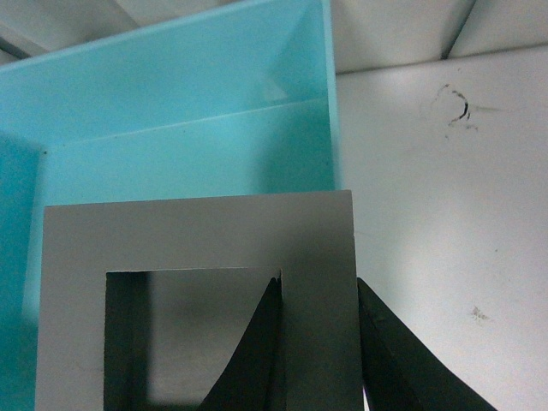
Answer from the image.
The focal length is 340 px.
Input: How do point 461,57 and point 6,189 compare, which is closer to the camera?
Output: point 461,57
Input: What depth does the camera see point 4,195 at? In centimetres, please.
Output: 30.7
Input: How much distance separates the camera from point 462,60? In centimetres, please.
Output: 24.7
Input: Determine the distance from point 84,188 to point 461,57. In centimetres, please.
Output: 34.1
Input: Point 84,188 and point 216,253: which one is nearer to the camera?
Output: point 216,253
